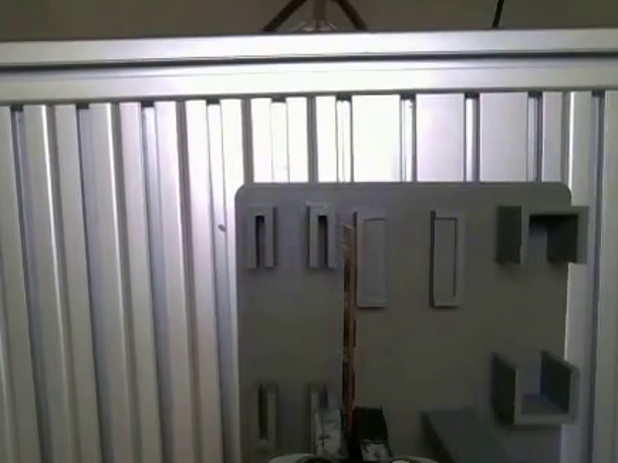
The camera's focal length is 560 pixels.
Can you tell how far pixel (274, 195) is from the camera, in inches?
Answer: 13.4 in
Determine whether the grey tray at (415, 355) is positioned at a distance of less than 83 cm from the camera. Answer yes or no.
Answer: Yes
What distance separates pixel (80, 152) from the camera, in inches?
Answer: 13.6 in
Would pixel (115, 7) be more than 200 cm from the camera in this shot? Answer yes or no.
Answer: No
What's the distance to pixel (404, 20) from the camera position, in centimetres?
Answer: 106.7 cm
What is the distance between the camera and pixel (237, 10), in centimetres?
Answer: 107.5 cm
